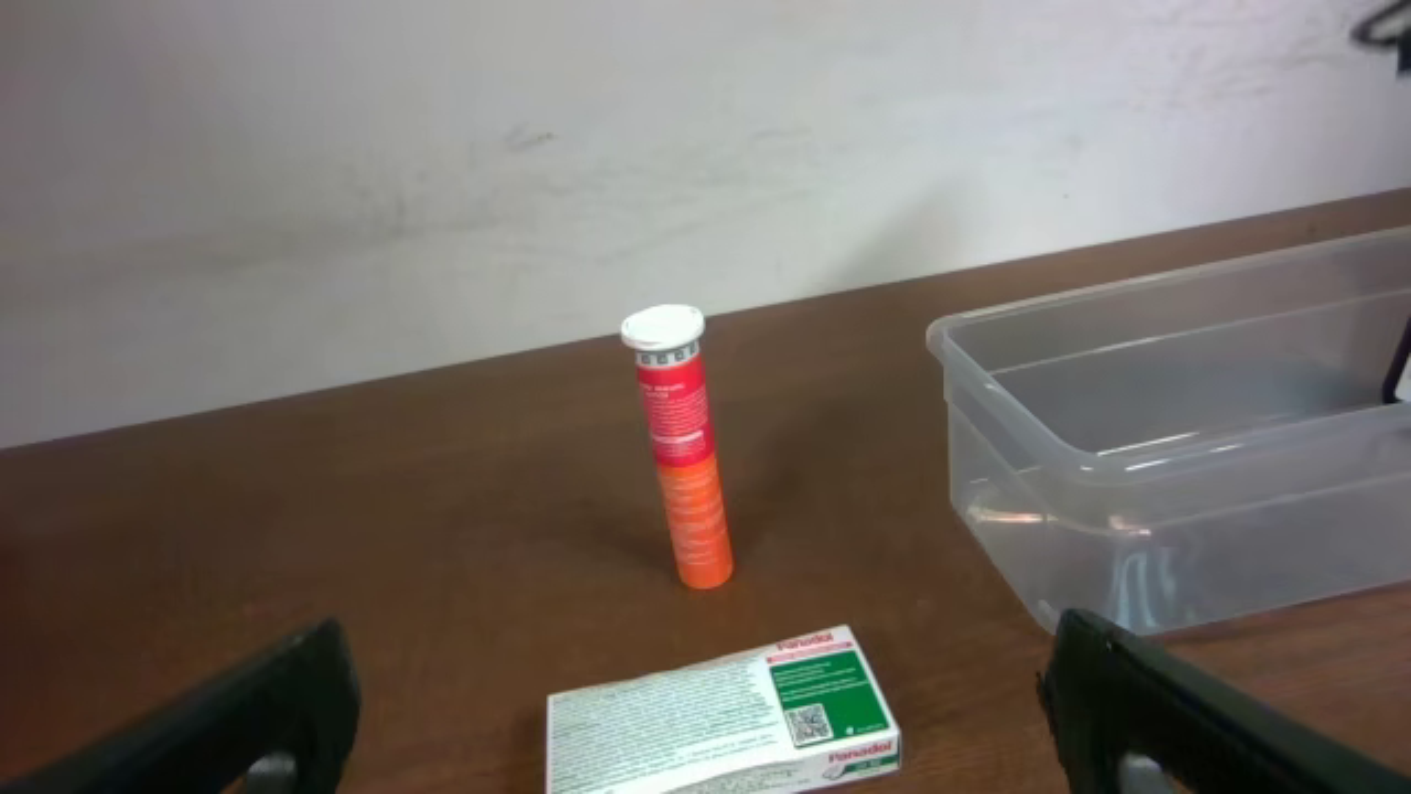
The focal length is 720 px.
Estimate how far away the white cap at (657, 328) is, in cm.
28.8
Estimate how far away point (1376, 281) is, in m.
0.359
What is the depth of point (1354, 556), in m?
0.278
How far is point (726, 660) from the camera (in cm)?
27.3
